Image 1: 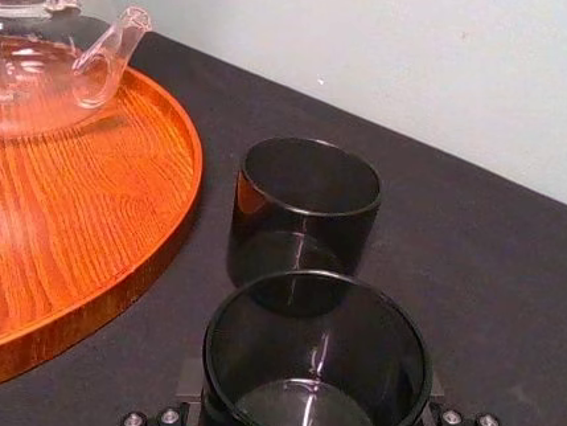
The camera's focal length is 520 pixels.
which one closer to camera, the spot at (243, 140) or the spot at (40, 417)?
Should be the spot at (40, 417).
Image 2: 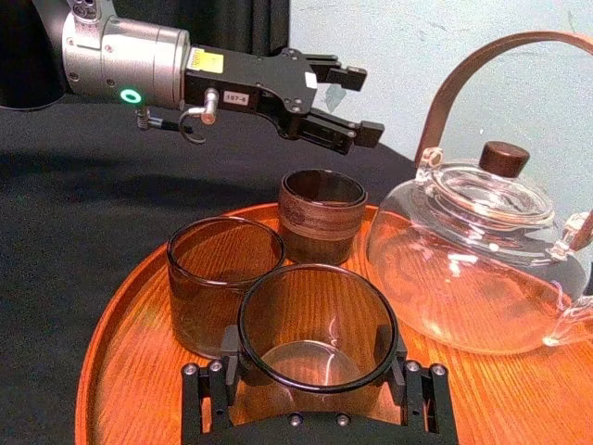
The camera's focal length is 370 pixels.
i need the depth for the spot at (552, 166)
Roughly 404 mm from the viewpoint.
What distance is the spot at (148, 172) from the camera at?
It's roughly 430 mm from the lens.
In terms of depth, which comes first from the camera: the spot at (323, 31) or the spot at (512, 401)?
Looks like the spot at (512, 401).
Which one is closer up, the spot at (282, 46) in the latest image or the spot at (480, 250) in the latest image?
The spot at (480, 250) in the latest image.
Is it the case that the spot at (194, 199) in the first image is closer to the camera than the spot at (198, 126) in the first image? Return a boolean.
True
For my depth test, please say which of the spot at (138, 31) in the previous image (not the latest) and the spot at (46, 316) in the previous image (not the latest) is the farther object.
Probably the spot at (138, 31) in the previous image (not the latest).
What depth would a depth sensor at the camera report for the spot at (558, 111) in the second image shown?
That's 392 mm.
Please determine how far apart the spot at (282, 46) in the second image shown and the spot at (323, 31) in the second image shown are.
approx 183 mm
